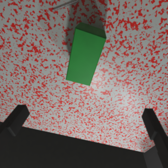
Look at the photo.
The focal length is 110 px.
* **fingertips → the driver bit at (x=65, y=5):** 0.180 m.
